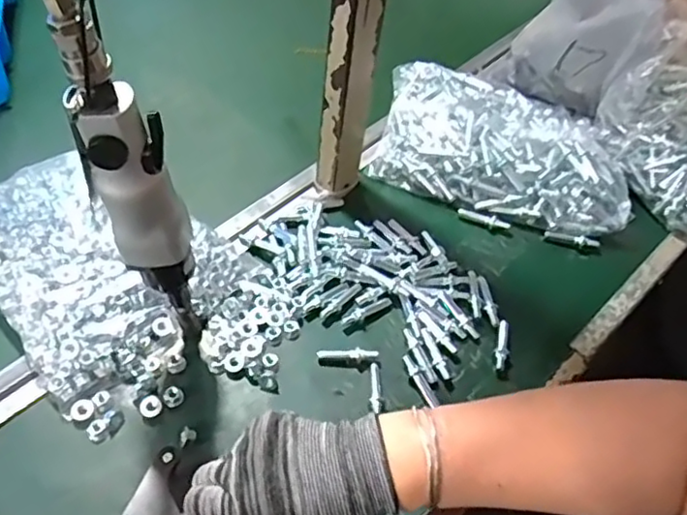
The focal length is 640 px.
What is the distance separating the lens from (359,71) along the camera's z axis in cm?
53.8

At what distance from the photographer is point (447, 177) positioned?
2.142 ft

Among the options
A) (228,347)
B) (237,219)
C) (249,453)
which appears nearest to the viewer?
(249,453)

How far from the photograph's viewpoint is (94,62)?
1.082 ft

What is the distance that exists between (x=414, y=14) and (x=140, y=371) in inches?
32.67

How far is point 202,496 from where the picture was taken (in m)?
0.367

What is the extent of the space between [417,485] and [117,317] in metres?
0.273

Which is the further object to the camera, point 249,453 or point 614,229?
point 614,229

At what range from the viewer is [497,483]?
38.1cm

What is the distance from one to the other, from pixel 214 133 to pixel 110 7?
431 millimetres

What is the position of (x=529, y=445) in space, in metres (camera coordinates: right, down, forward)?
(0.108, 0.110, 0.383)

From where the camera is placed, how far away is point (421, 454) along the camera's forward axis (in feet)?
1.230

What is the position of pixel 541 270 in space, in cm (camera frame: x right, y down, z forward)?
(18.8, 1.3, 62.7)

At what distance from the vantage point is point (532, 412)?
39.2 centimetres

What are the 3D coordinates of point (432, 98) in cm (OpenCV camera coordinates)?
(9.7, -17.4, 70.7)

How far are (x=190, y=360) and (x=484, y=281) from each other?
0.895 ft

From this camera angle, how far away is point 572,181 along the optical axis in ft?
2.119

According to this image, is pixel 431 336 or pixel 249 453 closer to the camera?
pixel 249 453

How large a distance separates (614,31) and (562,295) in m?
0.259

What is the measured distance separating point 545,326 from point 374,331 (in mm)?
150

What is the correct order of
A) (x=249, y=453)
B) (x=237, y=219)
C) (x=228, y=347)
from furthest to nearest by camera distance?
(x=237, y=219)
(x=228, y=347)
(x=249, y=453)

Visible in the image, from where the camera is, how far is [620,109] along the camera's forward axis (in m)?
0.666
